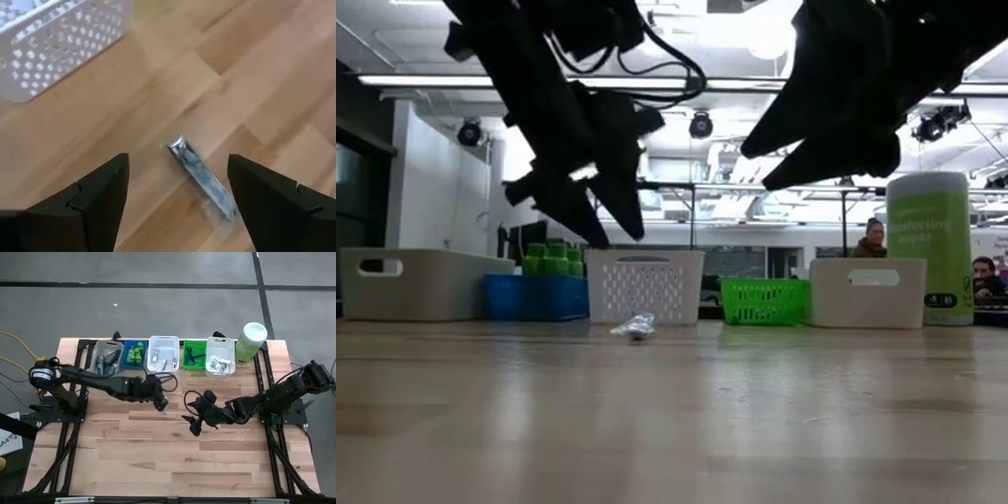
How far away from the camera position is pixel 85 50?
7.21 inches

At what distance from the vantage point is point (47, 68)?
0.545 feet

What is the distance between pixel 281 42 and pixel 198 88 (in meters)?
0.107

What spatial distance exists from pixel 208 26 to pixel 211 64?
0.140 ft

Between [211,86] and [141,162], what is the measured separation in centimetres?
9.5

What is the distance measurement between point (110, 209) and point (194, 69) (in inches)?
6.60

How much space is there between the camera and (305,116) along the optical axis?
0.221 metres

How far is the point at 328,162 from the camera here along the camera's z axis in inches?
8.34

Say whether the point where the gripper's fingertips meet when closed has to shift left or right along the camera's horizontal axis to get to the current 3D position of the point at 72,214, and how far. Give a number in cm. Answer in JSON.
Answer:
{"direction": "left", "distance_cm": 2.8}

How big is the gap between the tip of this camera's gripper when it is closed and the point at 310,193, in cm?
5.5

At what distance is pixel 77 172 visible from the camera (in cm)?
17.7

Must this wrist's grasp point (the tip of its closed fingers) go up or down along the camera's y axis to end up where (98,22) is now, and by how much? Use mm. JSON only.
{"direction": "up", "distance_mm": 96}

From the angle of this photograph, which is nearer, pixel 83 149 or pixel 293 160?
pixel 83 149

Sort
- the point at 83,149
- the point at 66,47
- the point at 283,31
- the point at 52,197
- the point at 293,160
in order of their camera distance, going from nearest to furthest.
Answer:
the point at 52,197 < the point at 66,47 < the point at 83,149 < the point at 293,160 < the point at 283,31

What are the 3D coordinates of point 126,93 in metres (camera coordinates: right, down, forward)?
(-0.037, -0.030, 0.201)

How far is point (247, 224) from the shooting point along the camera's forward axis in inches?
3.48

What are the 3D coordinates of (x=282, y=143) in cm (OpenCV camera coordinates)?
(10.4, 1.6, 21.0)

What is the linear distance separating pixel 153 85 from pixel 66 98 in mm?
77

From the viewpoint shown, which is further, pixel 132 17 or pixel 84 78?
pixel 132 17

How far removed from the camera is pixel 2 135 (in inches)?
6.90

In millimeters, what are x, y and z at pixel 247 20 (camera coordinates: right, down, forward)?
(83, -110, 240)

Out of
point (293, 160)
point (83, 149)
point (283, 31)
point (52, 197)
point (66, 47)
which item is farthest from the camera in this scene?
point (283, 31)

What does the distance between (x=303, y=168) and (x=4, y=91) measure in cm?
25.0

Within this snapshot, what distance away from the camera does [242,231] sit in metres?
0.185

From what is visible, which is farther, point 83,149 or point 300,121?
point 300,121

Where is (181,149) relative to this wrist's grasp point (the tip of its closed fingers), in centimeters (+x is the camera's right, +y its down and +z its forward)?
(0.5, -0.2, 6.9)

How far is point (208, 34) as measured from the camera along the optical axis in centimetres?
22.9
